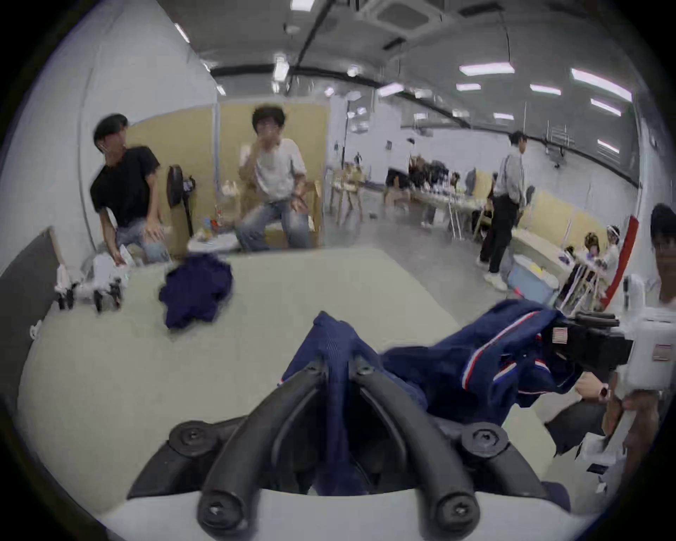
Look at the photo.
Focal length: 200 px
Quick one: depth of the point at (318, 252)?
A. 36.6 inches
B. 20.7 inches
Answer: A
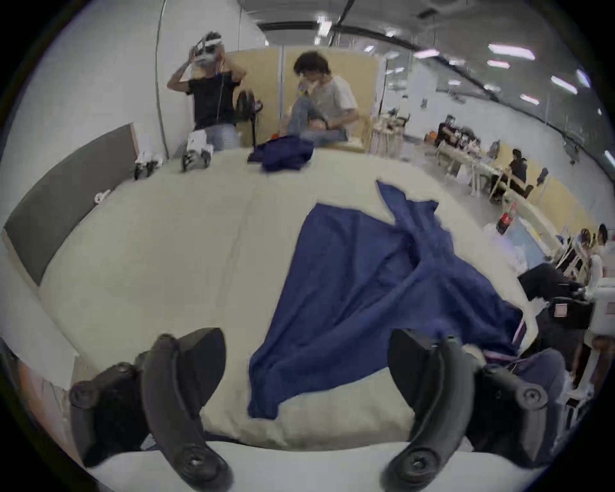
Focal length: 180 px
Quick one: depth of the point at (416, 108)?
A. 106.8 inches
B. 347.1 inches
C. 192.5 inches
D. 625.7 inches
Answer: C
